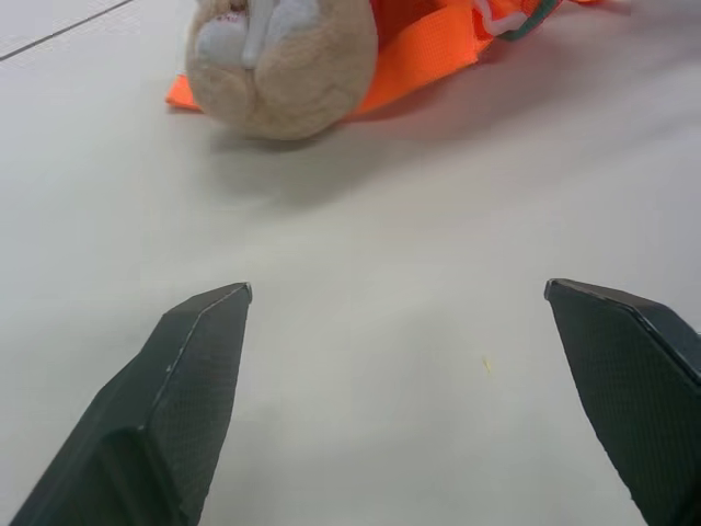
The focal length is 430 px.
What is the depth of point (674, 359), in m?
0.063
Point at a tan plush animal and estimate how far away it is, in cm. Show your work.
Location: (280, 68)
Opposite edges: (186, 69), (374, 69)
Size in pixels = 374 - 186 = 188 px
True size ≈ 6.9 cm
Depth = focal length × true size / size in pixels = 430 × 6.9 / 188 = 15.8 cm
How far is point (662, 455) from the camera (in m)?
0.065
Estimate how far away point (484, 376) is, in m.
0.133
